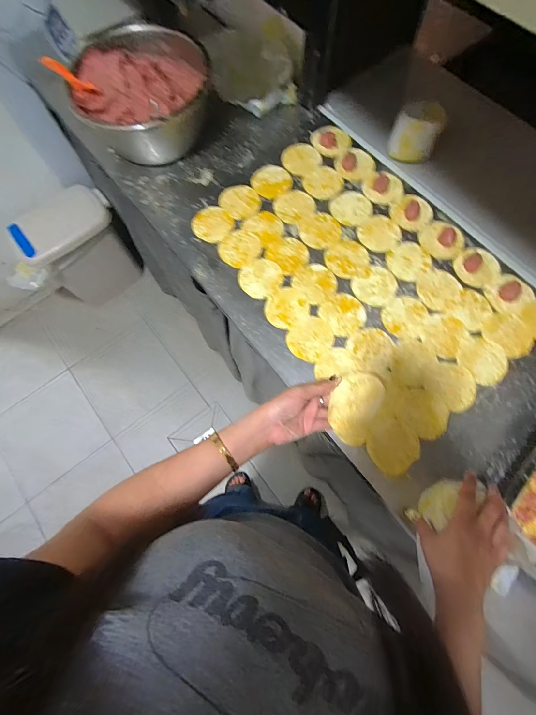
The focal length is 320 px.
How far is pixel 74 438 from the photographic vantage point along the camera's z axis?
1328 mm

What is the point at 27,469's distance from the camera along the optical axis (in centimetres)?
127.6

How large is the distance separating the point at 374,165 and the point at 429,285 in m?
0.310

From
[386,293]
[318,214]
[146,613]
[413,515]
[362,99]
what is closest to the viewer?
[146,613]

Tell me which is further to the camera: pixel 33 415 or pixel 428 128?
pixel 33 415

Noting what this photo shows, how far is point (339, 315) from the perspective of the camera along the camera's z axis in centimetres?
59.1

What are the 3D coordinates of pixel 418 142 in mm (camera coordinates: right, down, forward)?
(305, -436, 646)

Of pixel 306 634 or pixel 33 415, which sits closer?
pixel 306 634

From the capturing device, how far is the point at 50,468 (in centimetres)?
127.7

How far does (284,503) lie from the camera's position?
48.39 inches

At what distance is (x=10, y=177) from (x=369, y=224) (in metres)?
1.661

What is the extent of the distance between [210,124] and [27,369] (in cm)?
148.9

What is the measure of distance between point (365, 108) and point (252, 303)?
0.590 metres

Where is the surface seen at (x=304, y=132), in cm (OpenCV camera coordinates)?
(8.3, -51.9, 73.3)

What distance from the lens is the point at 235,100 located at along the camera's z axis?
2.356ft

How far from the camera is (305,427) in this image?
0.433 metres

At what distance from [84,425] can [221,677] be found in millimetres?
1420

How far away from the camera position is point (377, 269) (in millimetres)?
617

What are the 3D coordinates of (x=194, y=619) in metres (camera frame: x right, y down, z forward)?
(-0.038, 0.136, 0.165)

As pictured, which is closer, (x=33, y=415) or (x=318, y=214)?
(x=318, y=214)

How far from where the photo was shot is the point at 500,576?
406mm

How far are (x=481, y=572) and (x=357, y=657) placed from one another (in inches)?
10.75

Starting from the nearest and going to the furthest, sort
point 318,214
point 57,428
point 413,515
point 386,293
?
point 413,515 < point 386,293 < point 318,214 < point 57,428
